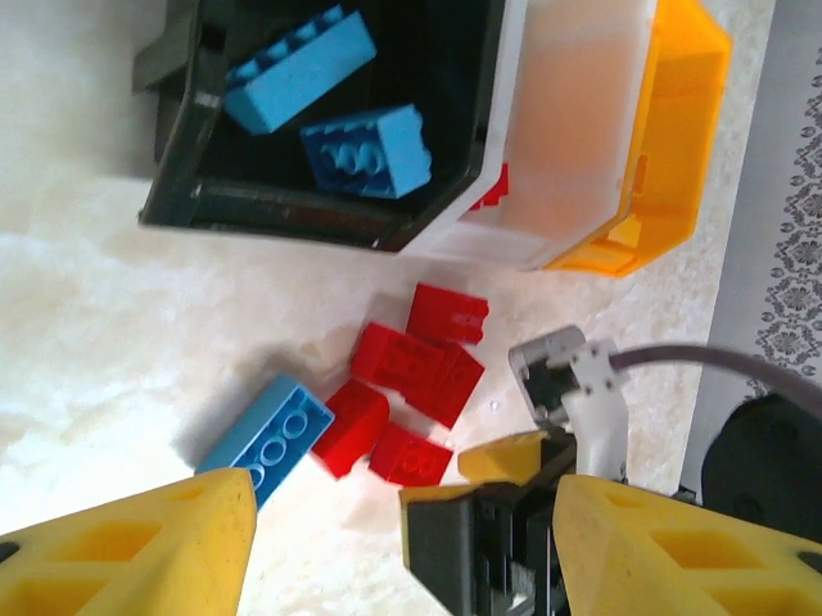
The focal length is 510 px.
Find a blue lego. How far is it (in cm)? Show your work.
Location: (292, 73)
Endpoints: (229, 114), (366, 29)
Span in pixels = sqrt((366 - 229)**2 + (114 - 29)**2) = 161 px
True span ~ 6.9 cm
Distance from the camera = focal length * true span / span in pixels = 510 * 6.9 / 161 = 21.9 cm
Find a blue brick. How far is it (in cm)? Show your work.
Location: (287, 420)
Endpoints: (239, 420), (293, 466)
Span in pixels = sqrt((293 - 239)**2 + (466 - 420)**2) = 71 px
True span ~ 3.6 cm
Distance from the camera = focal length * true span / span in pixels = 510 * 3.6 / 71 = 25.9 cm
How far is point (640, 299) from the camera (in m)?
0.51
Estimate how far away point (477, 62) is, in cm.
20.8
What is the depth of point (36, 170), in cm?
18.1
